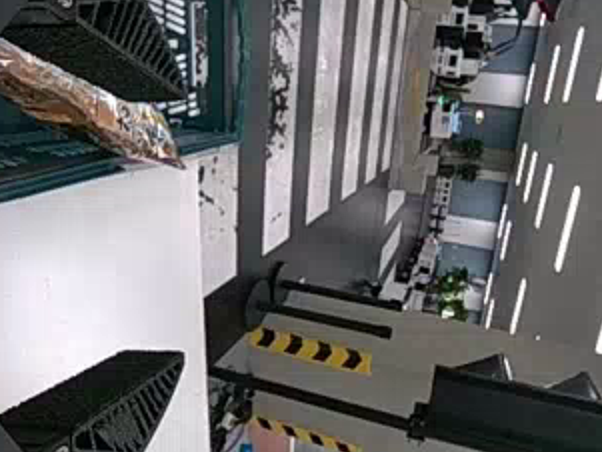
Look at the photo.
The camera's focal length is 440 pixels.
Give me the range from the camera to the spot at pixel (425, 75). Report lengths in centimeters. That's 729.7 cm.
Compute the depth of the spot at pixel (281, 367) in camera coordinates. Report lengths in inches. Roughly 111.5 in.
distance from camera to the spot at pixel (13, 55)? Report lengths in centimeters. The spot at pixel (13, 55) sits about 24.3 cm away.
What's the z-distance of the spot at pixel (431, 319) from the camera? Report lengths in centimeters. Depth: 313.8 cm.
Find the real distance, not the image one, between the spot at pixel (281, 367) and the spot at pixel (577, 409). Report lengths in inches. 69.3 in or so.
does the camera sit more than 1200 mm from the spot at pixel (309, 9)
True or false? True.
